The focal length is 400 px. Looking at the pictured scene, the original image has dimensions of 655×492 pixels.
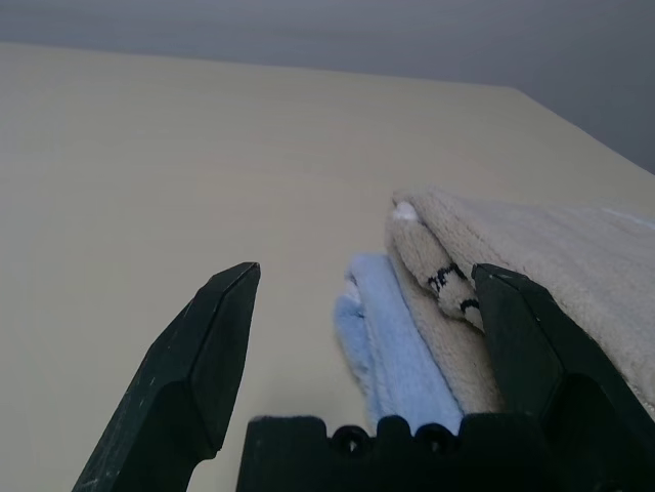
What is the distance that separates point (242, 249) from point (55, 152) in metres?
0.275

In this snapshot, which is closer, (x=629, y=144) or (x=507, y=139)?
(x=507, y=139)

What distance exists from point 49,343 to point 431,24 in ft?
2.724

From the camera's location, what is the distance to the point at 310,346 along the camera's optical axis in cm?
21.2

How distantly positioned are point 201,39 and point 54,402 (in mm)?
765

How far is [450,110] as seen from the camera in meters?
0.697

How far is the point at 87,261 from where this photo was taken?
25.7 cm

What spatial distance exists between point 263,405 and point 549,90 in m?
0.944

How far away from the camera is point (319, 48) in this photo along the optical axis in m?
0.787

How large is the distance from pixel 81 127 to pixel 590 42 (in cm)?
94.2

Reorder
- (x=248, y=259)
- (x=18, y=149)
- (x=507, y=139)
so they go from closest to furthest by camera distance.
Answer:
(x=248, y=259) → (x=18, y=149) → (x=507, y=139)

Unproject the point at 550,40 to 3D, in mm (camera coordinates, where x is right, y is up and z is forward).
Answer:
(459, 418, 807)

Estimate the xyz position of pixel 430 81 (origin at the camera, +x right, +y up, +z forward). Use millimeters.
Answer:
(227, 352, 852)

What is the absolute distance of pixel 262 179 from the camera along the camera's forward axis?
397 mm

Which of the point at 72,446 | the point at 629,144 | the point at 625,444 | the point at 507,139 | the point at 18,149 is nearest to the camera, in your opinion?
the point at 625,444

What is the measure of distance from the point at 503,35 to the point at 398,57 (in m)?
0.212

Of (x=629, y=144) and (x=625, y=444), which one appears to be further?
(x=629, y=144)

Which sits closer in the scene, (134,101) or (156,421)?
(156,421)

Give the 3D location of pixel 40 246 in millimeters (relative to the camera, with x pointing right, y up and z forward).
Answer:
(-192, 0, 267)

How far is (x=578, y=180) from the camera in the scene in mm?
472

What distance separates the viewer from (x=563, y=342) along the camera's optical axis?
0.082 m

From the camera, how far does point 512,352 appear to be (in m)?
0.097

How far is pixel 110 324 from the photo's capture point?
213 millimetres
